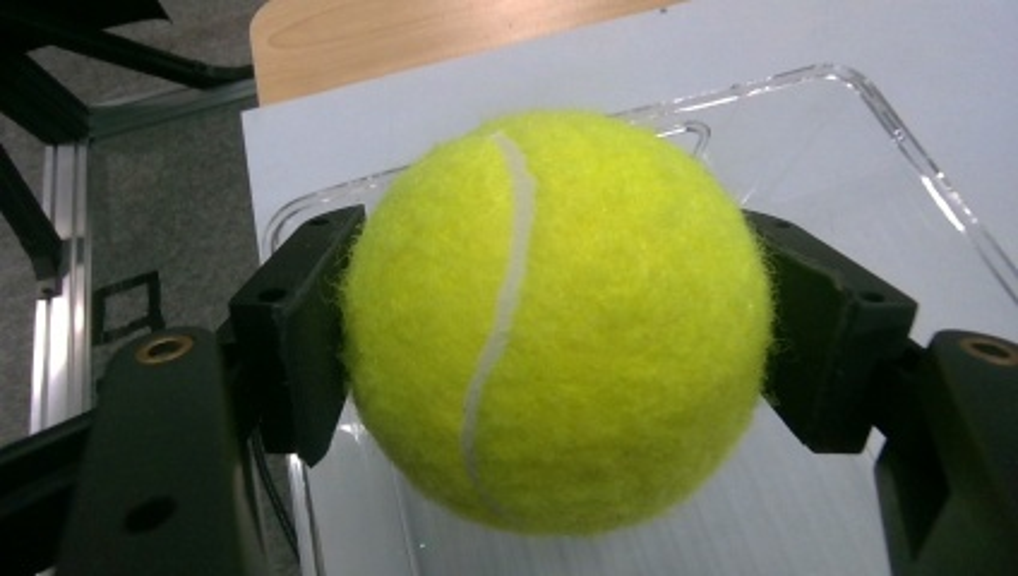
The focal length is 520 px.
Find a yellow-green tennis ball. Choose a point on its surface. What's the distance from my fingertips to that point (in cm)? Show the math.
Where the fingertips would meet: pixel (531, 265), depth ≈ 10.8 cm
Yellow-green tennis ball: pixel (555, 291), depth ≈ 6.8 cm
Ahead = object depth - fingertip depth = 6.8 - 10.8 = -4.0 cm
Right of the fingertips ≈ 0.1 cm
Down from the fingertips ≈ 0.5 cm
Straight-line distance = sqrt(ahead^2 + right^2 + down^2) = sqrt((-4.0)^2 + 0.1^2 + 0.5^2) = 4.0 cm
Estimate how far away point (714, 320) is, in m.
0.072
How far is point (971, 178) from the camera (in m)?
0.201
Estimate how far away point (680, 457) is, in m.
0.075
